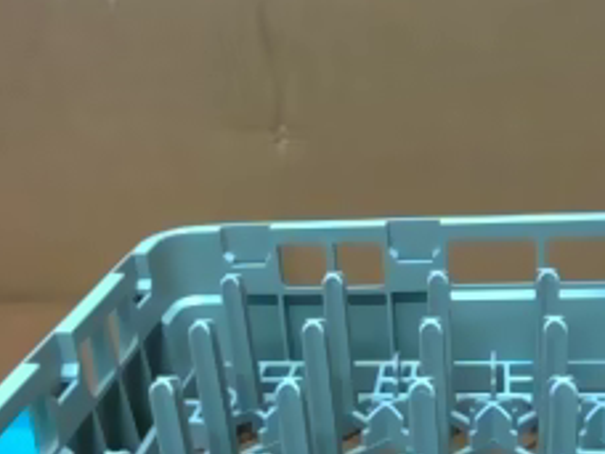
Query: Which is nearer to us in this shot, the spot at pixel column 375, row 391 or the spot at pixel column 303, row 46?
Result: Of the spot at pixel column 375, row 391 and the spot at pixel column 303, row 46, the one in front from the camera's view is the spot at pixel column 375, row 391.
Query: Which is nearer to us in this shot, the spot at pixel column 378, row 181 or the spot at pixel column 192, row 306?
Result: Of the spot at pixel column 378, row 181 and the spot at pixel column 192, row 306, the one in front from the camera's view is the spot at pixel column 192, row 306.
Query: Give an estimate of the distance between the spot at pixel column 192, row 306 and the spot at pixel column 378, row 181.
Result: The Euclidean distance from the spot at pixel column 192, row 306 to the spot at pixel column 378, row 181 measures 17.4 cm.
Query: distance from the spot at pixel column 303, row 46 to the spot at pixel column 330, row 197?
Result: The actual distance between the spot at pixel column 303, row 46 and the spot at pixel column 330, row 197 is close to 10.3 cm.
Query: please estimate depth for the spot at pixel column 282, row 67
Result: The z-distance from the camera to the spot at pixel column 282, row 67 is 58.5 cm.
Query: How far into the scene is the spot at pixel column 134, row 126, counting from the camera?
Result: In camera coordinates, the spot at pixel column 134, row 126 has a depth of 62.2 cm.
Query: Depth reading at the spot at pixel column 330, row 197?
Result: The depth of the spot at pixel column 330, row 197 is 60.7 cm.
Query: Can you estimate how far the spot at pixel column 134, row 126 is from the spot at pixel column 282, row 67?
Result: The spot at pixel column 134, row 126 lies at a distance from the spot at pixel column 282, row 67 of about 11.6 cm.
